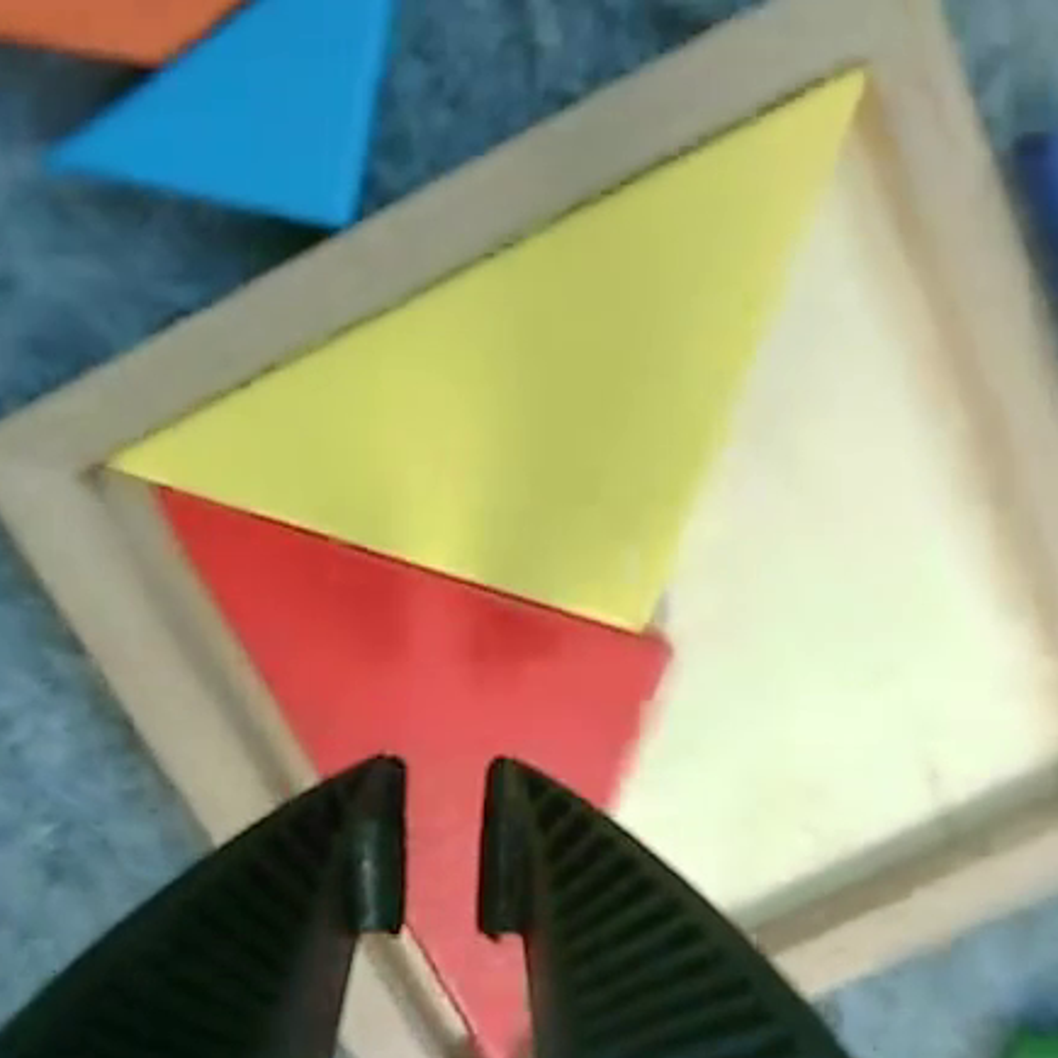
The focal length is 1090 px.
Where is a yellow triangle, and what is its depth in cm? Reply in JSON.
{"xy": [511, 431], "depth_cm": 13.0}
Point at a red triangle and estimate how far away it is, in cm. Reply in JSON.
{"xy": [383, 655], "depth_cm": 13.8}
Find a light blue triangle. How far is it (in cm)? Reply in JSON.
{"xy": [254, 122], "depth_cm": 12.1}
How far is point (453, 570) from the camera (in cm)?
13.5
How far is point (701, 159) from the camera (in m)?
0.12
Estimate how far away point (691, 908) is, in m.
0.10
